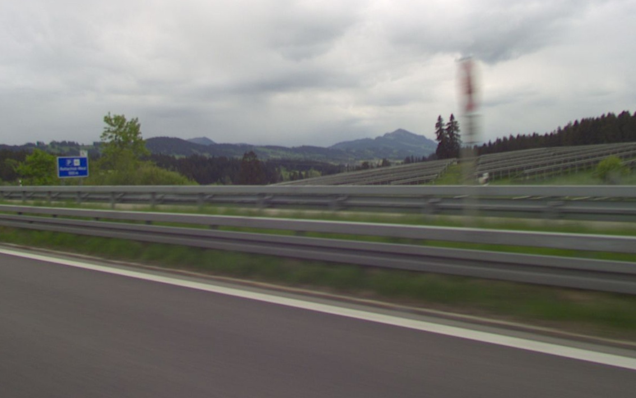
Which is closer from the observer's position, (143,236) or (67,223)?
(143,236)

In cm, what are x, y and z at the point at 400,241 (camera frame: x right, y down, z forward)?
(108, 54, 756)

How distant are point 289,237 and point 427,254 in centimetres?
219

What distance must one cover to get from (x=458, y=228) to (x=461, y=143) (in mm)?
1268

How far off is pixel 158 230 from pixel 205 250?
1180 mm

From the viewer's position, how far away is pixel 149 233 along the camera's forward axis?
1051 cm

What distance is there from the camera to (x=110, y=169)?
66023 mm

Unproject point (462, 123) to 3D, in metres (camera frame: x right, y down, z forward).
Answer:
(2.02, -1.05, 8.04)

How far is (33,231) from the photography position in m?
13.6

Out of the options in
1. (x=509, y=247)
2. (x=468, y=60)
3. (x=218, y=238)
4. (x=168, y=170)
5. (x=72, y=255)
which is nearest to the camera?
(x=509, y=247)

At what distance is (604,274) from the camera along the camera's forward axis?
5.87 meters

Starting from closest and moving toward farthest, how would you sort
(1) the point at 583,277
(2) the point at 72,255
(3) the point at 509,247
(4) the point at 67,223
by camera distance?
(1) the point at 583,277
(3) the point at 509,247
(2) the point at 72,255
(4) the point at 67,223

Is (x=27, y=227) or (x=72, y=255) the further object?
(x=27, y=227)

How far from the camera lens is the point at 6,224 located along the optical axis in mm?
14339

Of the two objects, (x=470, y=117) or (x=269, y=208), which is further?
(x=269, y=208)

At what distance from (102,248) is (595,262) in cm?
870

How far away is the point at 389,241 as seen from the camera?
802cm

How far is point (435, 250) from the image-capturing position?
6.88m

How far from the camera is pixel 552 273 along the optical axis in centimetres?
614

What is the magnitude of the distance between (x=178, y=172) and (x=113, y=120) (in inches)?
622

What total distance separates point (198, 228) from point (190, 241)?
1744mm

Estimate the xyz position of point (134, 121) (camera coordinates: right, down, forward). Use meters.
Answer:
(-22.37, -9.16, 66.20)

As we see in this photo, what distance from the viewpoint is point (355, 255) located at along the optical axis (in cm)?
755
